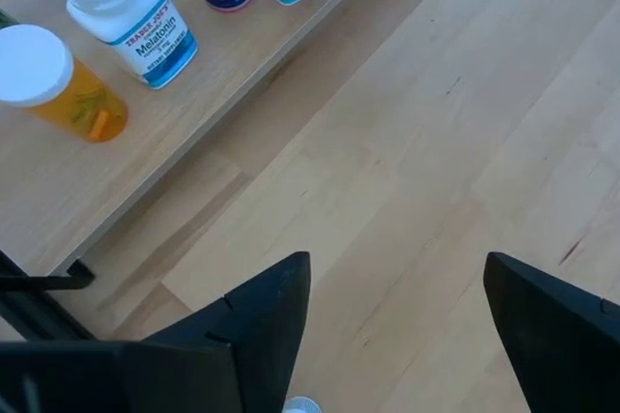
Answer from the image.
What's the offset between my fingertips and the white cap @ [49, 85], per axis of my own frame?
Measured from the fingertips in the gripper frame, the white cap @ [49, 85] lies 17.2 centimetres to the left, 5.1 centimetres up and 10.3 centimetres forward.

Lateral offset direction of the blue label @ [141, 41] relative to the TCP: left or right?
Aligning the TCP with the blue label @ [141, 41] requires a shift to the left.

Distance from the jaw tips to the blue label @ [141, 41] along the approach axis?
For the fingertips to be even with the blue label @ [141, 41], the arm must advance 14.3 centimetres.

How much should the hand move up or down, in its own frame, to line up with the blue label @ [141, 41]?
Viewed through the wrist-mounted camera, the blue label @ [141, 41] is displaced vertically from the gripper's boresight by 7.5 centimetres up.

